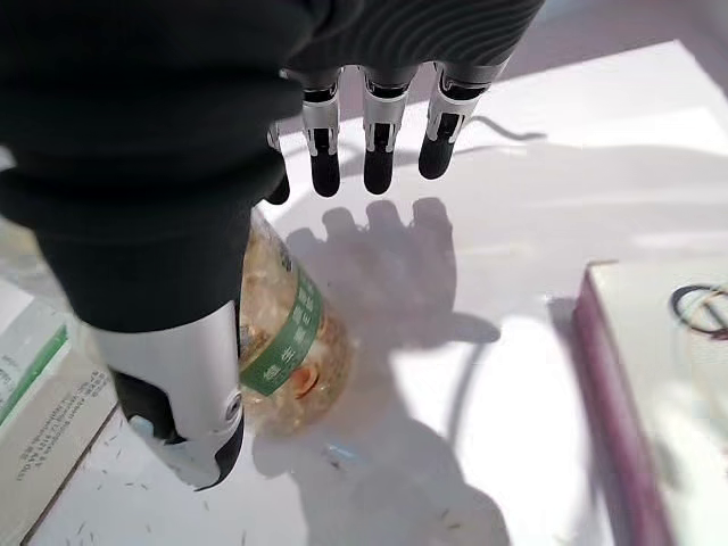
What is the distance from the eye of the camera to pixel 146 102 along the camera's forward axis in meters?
0.043

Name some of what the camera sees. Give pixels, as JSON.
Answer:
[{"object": "bottle", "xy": [283, 348]}]

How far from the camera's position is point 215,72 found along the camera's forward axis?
46 mm

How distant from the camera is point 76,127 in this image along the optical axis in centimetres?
4.3

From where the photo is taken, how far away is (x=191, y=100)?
0.045 m

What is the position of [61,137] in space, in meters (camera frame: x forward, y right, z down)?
(0.043, -0.036, -0.017)

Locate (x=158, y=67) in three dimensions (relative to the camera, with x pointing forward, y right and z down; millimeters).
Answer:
(43, -24, -26)

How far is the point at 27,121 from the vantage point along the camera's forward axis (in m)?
0.042

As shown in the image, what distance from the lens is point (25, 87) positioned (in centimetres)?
4.1

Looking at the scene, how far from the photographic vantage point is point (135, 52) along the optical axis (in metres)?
0.042

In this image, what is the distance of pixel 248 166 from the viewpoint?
0.056 m
